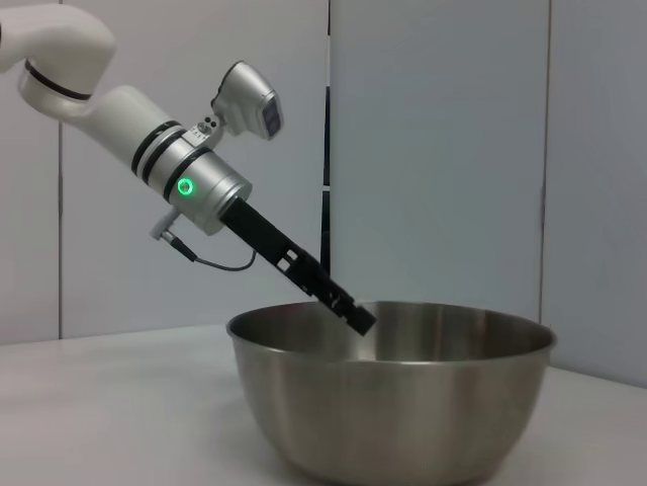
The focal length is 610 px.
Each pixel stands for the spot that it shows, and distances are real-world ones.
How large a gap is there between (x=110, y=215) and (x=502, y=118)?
522mm

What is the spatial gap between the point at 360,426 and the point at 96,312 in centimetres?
58.8

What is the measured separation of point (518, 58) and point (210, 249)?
0.499 m

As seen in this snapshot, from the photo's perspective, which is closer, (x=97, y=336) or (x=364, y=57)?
(x=97, y=336)

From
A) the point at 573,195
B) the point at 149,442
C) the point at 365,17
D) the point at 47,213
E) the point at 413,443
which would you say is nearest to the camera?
the point at 413,443

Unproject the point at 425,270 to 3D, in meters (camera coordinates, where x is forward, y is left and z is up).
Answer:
(0.873, -0.135, -0.038)

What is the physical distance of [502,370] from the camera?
1.103ft

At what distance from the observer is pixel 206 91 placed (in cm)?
89.3

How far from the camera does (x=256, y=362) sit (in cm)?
36.5

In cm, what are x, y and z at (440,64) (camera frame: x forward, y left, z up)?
(82.7, -14.8, 24.2)

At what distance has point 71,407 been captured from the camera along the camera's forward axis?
51.9cm

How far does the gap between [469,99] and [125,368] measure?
525mm

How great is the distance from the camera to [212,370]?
2.158ft

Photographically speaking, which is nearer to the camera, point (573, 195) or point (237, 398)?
point (237, 398)

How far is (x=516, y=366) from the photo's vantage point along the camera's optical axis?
0.340 meters

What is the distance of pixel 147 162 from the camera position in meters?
0.479

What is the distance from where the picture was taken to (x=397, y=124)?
89.9 cm

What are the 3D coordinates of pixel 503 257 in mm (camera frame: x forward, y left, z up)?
(762, -215, -16)

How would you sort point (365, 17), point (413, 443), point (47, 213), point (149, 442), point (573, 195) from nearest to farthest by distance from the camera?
point (413, 443)
point (149, 442)
point (573, 195)
point (47, 213)
point (365, 17)

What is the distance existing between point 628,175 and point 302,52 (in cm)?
55.3

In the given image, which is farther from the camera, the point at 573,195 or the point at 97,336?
the point at 97,336

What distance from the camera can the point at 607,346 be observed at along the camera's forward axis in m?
0.663

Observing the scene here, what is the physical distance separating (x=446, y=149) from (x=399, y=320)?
14.84 inches
